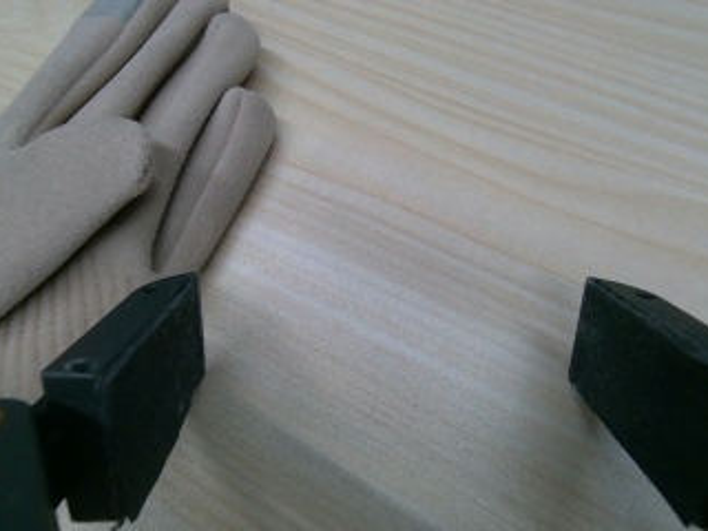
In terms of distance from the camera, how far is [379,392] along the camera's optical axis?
0.102 m

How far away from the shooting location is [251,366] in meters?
0.104

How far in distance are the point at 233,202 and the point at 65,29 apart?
0.098m

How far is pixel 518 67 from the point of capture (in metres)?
0.151

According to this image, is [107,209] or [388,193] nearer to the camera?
[107,209]

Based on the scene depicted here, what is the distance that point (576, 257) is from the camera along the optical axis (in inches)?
4.67

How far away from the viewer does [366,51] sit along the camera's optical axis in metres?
0.154

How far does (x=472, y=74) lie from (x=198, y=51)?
82mm

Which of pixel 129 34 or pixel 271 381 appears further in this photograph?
pixel 129 34

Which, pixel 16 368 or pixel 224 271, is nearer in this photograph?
pixel 16 368

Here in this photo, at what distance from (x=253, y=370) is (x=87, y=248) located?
41 millimetres

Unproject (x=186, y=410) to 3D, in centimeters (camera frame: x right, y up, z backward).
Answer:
(-2.8, -2.4, -7.9)

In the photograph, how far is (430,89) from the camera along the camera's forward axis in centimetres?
14.6

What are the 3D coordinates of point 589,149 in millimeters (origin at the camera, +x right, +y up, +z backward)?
(66, 32, -135)

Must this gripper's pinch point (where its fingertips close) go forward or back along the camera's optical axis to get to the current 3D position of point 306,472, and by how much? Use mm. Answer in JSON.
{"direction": "back", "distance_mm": 19}

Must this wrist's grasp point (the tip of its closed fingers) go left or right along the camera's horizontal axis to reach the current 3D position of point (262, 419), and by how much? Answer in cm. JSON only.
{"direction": "left", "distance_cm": 2.4}

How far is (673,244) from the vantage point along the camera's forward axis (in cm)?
12.1

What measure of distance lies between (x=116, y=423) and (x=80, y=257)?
0.046m

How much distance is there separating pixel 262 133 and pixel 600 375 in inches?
3.80

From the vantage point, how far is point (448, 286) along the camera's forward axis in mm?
114

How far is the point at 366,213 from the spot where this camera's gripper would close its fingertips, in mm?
23

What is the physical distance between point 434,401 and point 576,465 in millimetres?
30

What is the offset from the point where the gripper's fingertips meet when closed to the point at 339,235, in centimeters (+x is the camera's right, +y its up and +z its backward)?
(-0.9, 1.4, -0.8)

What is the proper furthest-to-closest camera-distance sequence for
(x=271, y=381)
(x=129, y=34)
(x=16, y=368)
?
(x=129, y=34), (x=271, y=381), (x=16, y=368)

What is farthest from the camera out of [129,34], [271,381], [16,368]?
[129,34]

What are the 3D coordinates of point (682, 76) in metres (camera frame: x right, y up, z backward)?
(0.101, 0.058, -0.150)

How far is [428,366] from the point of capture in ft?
0.343
